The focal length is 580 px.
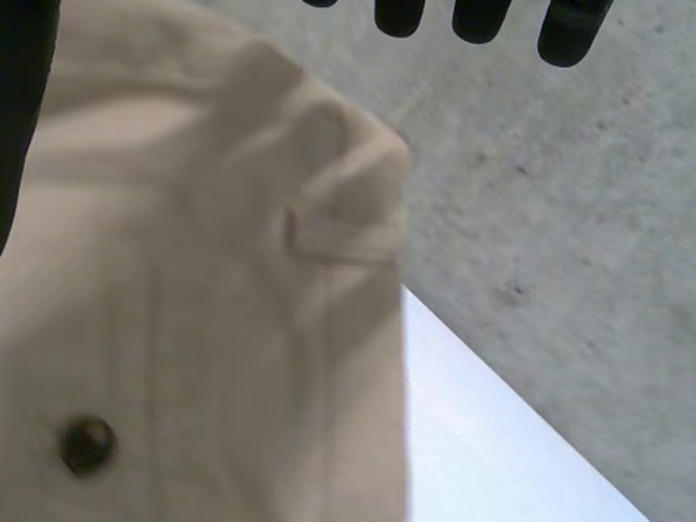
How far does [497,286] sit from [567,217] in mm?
94

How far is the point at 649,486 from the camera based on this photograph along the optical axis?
1.851 feet

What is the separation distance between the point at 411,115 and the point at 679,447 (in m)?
0.40

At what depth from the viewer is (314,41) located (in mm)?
639

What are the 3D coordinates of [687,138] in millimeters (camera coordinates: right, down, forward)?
(290, -105, 515)

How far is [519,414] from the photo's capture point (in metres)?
0.58

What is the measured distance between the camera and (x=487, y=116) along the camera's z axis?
22.75 inches

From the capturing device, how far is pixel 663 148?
0.52 meters

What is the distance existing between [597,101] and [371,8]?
0.25 metres

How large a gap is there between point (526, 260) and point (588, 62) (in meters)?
0.19

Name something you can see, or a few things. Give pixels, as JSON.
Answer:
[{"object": "small dark button", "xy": [88, 442]}]

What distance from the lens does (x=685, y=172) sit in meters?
0.52

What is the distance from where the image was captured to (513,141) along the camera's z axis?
571mm

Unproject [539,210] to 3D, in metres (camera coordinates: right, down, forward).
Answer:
(0.183, -0.049, 0.570)

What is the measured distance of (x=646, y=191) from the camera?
1.747 feet
